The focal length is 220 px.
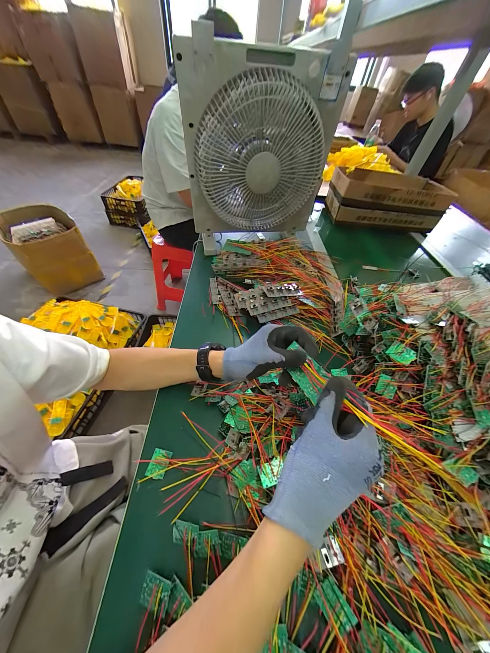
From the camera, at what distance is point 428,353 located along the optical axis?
0.330 m

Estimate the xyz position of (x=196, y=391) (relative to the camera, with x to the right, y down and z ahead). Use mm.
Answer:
(-88, 119, 395)

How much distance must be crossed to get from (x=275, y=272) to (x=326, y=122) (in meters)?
0.413

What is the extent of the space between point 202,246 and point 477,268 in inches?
37.16

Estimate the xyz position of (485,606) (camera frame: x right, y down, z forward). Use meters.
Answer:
(0.272, 0.317, 0.245)

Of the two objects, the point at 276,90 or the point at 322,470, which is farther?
the point at 276,90

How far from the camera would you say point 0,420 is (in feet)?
0.851

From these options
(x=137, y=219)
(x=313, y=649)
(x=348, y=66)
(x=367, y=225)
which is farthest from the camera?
(x=137, y=219)

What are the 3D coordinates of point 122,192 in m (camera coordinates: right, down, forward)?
(-1.226, -1.335, 2.164)

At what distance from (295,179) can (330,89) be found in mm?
185

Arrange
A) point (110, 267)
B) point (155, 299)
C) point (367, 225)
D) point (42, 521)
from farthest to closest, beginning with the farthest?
point (110, 267), point (155, 299), point (367, 225), point (42, 521)

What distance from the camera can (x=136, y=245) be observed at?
215.1 cm

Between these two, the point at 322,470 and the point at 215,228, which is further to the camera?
the point at 215,228

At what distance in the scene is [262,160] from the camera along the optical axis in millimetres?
523

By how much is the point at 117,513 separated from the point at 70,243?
5.423ft

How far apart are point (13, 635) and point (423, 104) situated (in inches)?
122.72

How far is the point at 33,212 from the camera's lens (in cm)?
157.4

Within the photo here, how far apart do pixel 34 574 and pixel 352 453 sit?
0.472 m

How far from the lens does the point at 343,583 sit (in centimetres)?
23.9

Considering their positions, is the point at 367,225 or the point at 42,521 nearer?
the point at 42,521

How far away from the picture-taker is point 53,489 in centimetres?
32.9

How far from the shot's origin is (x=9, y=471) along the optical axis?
279 millimetres

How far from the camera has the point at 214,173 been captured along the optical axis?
52.9 centimetres
